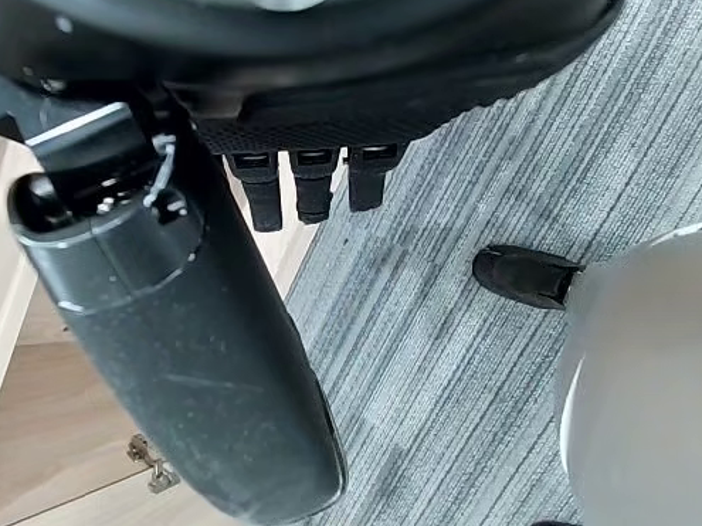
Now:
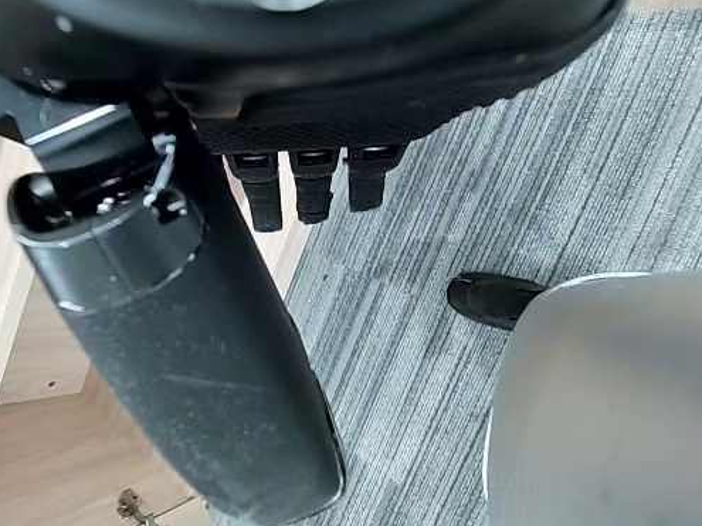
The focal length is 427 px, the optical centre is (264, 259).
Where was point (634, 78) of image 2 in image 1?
[697, 49]
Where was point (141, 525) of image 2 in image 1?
[150, 468]
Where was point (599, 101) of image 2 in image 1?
[657, 71]
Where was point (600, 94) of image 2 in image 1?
[659, 63]
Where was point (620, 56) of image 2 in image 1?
[684, 23]
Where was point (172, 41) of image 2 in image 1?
on the gripper
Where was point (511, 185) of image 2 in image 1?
[552, 155]
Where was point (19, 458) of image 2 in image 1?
[34, 398]
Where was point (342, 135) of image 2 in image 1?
on the gripper
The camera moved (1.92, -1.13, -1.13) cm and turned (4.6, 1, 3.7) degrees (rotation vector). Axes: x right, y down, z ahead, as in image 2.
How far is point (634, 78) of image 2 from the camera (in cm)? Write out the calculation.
In image 1: (697, 49)
Lens distortion: too large to triangulate
Depth by eye ≈ 50.4 cm
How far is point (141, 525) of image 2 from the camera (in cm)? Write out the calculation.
In image 1: (150, 468)
Lens distortion: small
With the camera's turn undone = (150, 468) rotated by (-4.6, -1, -3.7) degrees = (152, 521)
Parallax in x = 152 - 141 = 11 px
Pixels from centre = 152 - 264 = -112 px
Depth = (focal length · move right - pixels from centre · move ahead) / parallax = (427 · 1.92 - (-112) · (-1.13)) / 11 = (819.84 - 126.56) / 11 = 693.28 / 11 = 63.0 cm
